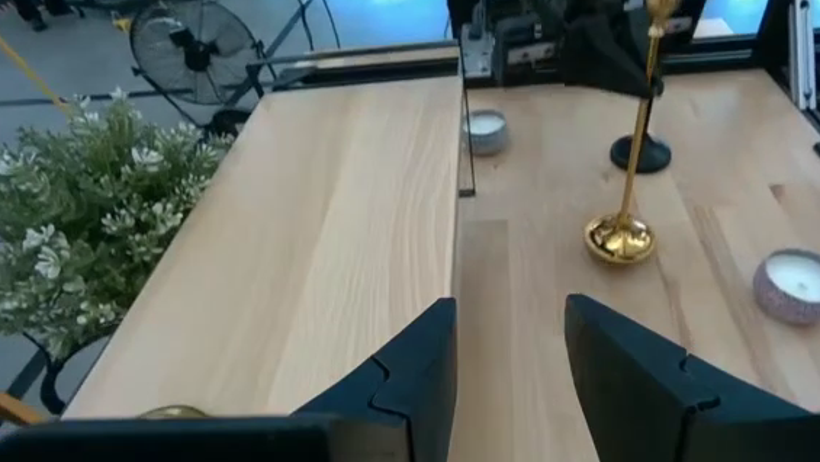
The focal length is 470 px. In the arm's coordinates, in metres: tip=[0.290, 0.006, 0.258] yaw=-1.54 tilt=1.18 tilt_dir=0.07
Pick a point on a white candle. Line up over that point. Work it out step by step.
White candle: pixel (800, 275)
Spot straight below the gripper: below the picture
Error right in the picture ~ 0.248 m
Error up in the picture ~ 0.194 m
Picture right, in the arm's axes = (cos(yaw), sin(yaw)) = (cos(-1.54), sin(-1.54)) = (0.031, -1.000)
Picture up, in the arm's axes = (-sin(yaw), cos(yaw)) = (1.000, 0.031)
Move = error right * picture right + error up * picture up = 0.248 * (0.031, -1.000) + 0.194 * (1.000, 0.031) = (0.202, -0.242) m
Target = tip + move = (0.290, 0.006) + (0.202, -0.242) = (0.492, -0.236) m
Length of the move = sqrt(0.202**2 + (-0.242)**2) = 0.315 m
Lined up already (within 0.02 m)? 0.315 >= 0.02, so no
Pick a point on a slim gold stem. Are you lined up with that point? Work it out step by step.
Slim gold stem: pixel (655, 38)
Spot straight below the gripper: below the picture
Error right in the picture ~ 0.114 m
Error up in the picture ~ 0.251 m
Picture right, in the arm's axes = (cos(yaw), sin(yaw)) = (cos(-1.54), sin(-1.54)) = (0.031, -1.000)
Picture up, in the arm's axes = (-sin(yaw), cos(yaw)) = (1.000, 0.031)
Move = error right * picture right + error up * picture up = 0.114 * (0.031, -1.000) + 0.251 * (1.000, 0.031) = (0.255, -0.106) m
Target = tip + move = (0.290, 0.006) + (0.255, -0.106) = (0.545, -0.100) m
Length of the move = sqrt(0.255**2 + (-0.106)**2) = 0.276 m
Lined up (within 0.02 m)? 0.276 >= 0.02, so no
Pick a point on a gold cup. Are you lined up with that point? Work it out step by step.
Gold cup: pixel (620, 237)
Spot straight below the gripper: below the picture
Error right in the picture ~ 0.117 m
Error up in the picture ~ 0.261 m
Picture right, in the arm's axes = (cos(yaw), sin(yaw)) = (cos(-1.54), sin(-1.54)) = (0.031, -1.000)
Picture up, in the arm's axes = (-sin(yaw), cos(yaw)) = (1.000, 0.031)
Move = error right * picture right + error up * picture up = 0.117 * (0.031, -1.000) + 0.261 * (1.000, 0.031) = (0.265, -0.109) m
Target = tip + move = (0.290, 0.006) + (0.265, -0.109) = (0.555, -0.103) m
Length of the move = sqrt(0.265**2 + (-0.109)**2) = 0.287 m
Lined up (within 0.02 m)? 0.287 >= 0.02, so no
